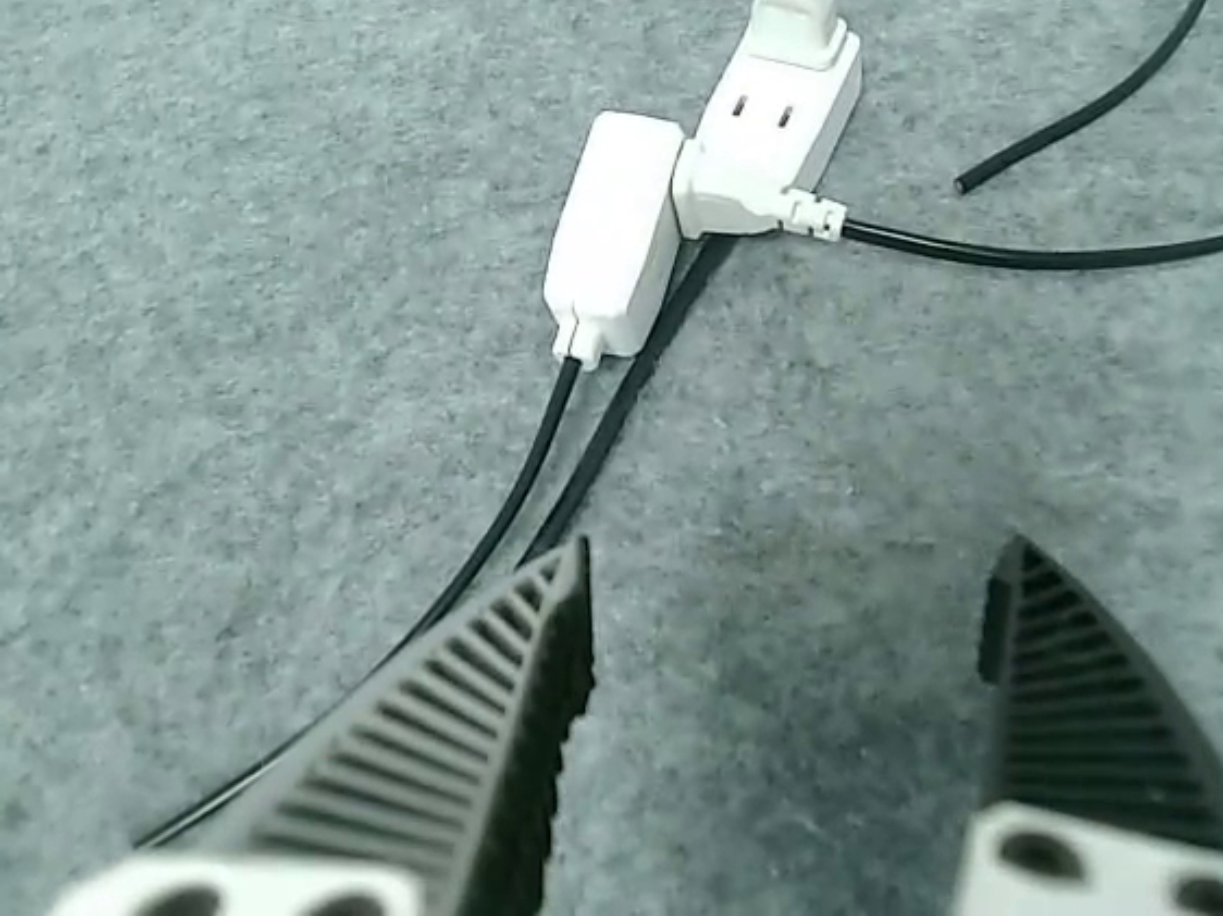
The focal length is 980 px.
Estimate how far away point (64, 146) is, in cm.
30.1
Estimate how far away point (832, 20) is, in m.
0.235
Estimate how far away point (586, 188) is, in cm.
21.6
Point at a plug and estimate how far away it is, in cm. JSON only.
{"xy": [616, 240], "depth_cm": 21.1}
